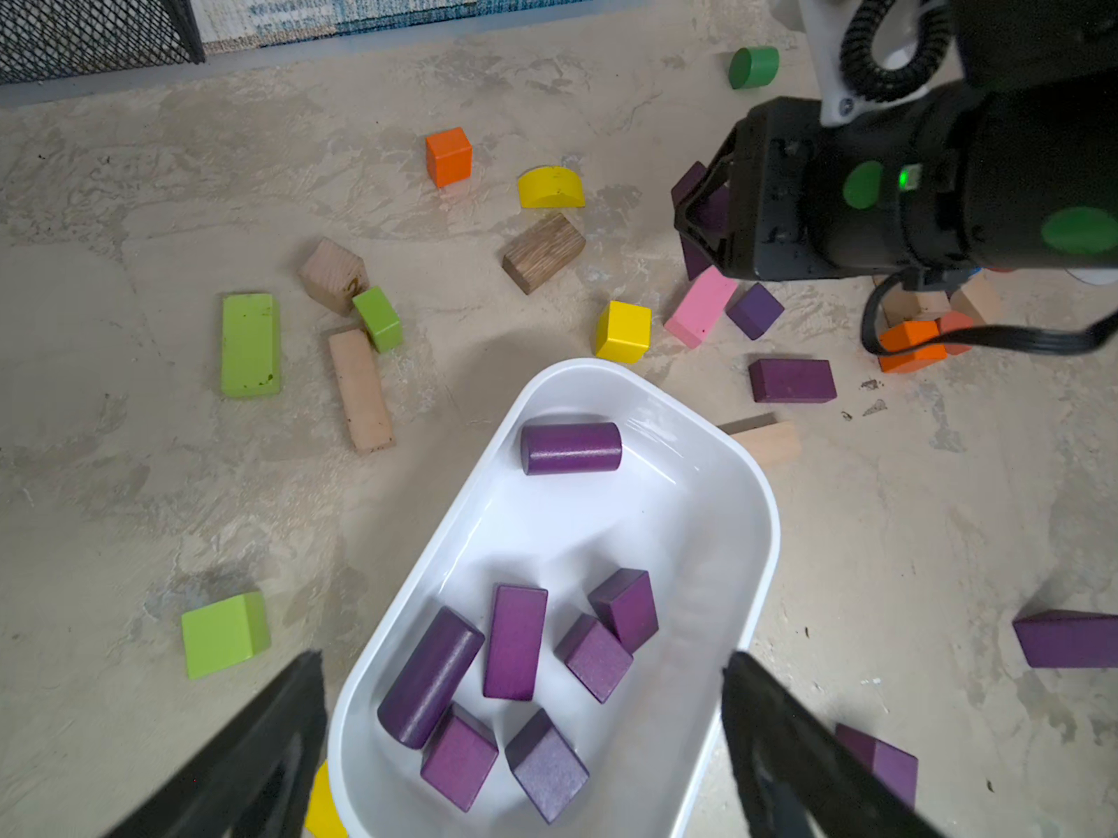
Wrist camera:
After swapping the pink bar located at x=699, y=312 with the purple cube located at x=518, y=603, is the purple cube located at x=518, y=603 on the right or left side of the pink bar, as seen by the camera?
right
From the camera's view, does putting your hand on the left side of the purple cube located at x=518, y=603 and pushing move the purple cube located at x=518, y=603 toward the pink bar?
yes
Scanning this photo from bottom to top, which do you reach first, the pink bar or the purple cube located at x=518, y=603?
the purple cube
